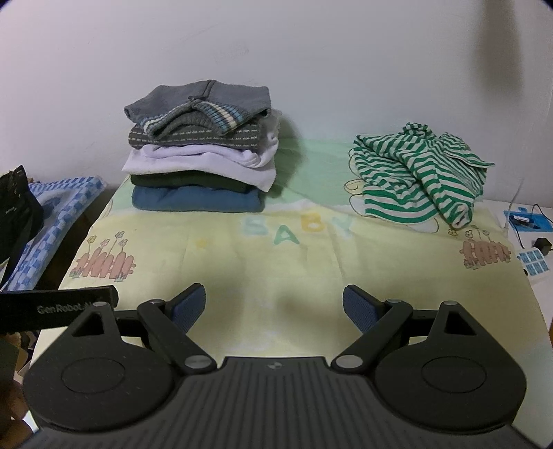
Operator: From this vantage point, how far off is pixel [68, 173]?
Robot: ~614 millimeters
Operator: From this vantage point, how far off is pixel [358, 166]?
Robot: ~472 millimeters
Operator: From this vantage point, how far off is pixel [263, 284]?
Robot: ~312 millimeters
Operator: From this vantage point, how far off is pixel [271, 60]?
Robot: ~446 millimeters
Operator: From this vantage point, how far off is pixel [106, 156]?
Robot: ~586 millimeters
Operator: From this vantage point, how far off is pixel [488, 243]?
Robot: ~331 millimeters
